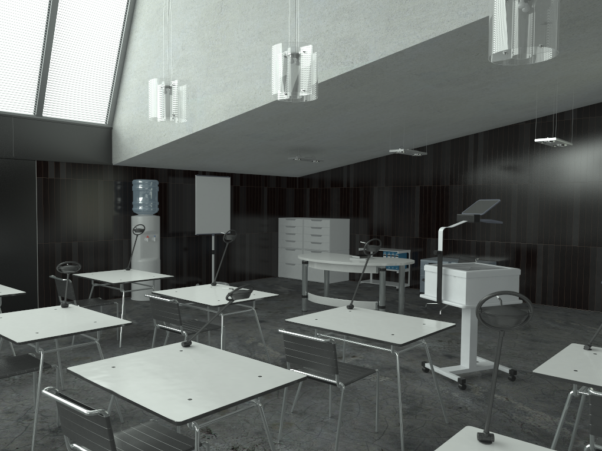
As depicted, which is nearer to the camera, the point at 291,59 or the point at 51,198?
the point at 291,59

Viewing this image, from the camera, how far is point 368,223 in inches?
375

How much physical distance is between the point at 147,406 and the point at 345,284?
24.8 ft

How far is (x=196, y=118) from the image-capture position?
631cm

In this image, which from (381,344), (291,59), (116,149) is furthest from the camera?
(116,149)

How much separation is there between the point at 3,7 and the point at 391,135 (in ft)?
17.1

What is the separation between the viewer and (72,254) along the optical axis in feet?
23.8

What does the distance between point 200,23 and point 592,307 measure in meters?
6.32

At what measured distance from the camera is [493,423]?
3466 mm

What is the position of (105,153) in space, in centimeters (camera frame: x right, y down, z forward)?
(-283, -105, 757)

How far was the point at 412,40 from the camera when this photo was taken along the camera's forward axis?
4.37 m

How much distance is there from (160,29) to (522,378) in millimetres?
5852

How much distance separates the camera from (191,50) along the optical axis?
637 centimetres

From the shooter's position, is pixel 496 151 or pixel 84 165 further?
pixel 496 151

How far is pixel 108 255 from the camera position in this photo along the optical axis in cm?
766

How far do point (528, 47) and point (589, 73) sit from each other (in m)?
3.47

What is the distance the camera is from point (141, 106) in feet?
23.3

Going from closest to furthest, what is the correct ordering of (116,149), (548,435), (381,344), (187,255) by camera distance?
1. (548,435)
2. (381,344)
3. (116,149)
4. (187,255)

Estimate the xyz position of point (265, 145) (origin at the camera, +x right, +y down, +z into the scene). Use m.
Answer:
(-0.51, -1.14, 7.42)

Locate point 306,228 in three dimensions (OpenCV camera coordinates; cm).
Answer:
(11, 5, 973)

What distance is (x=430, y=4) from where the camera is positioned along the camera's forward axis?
4.27m

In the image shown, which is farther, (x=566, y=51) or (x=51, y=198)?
(x=51, y=198)

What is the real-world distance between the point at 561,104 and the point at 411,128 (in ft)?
6.35
